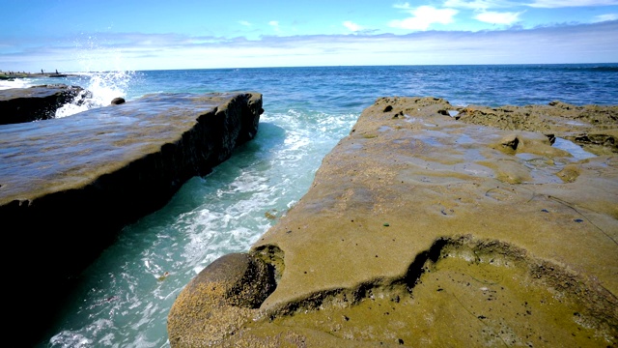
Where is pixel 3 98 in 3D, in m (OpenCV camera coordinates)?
(-11.05, -2.74, 10.77)

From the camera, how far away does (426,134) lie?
7.25 m

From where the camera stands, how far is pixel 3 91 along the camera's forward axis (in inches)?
492

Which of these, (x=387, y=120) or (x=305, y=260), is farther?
(x=387, y=120)

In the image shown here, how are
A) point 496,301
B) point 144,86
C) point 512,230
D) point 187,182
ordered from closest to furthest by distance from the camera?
point 496,301, point 512,230, point 187,182, point 144,86

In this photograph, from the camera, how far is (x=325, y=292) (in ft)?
8.18

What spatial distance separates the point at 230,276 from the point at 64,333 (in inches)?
86.4

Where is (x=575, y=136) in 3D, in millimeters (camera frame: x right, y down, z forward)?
(6753, -940, 7539)

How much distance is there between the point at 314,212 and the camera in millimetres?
3730

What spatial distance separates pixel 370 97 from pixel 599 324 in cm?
2197

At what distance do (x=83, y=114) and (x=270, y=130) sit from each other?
6.76 metres

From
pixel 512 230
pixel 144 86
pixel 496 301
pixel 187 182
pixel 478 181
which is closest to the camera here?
pixel 496 301

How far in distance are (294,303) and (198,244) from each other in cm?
288

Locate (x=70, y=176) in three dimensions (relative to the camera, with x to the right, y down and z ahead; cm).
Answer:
(-323, 3, 405)

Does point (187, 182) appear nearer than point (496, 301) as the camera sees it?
No

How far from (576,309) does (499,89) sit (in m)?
28.9

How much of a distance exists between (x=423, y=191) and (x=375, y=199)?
72 cm

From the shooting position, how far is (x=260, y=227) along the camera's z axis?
5242 millimetres

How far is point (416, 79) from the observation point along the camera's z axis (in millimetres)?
43312

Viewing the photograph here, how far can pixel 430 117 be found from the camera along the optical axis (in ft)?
31.7

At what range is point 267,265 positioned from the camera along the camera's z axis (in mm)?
2994

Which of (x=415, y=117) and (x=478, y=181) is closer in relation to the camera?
(x=478, y=181)

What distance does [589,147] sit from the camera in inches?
267
